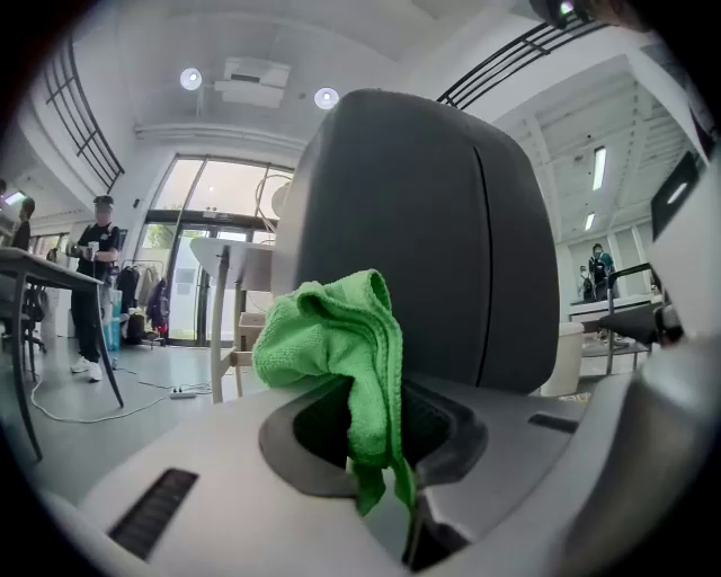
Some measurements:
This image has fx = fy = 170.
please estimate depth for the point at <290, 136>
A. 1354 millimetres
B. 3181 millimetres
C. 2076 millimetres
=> B
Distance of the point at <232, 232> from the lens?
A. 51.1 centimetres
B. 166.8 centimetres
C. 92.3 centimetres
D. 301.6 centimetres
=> D
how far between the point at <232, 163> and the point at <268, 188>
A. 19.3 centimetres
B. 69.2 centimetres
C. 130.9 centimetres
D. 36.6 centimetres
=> C
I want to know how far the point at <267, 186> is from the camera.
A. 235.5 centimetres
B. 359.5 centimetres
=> B
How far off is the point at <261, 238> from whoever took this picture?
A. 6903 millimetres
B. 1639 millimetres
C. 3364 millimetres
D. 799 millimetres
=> C
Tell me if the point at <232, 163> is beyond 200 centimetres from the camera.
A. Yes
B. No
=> A
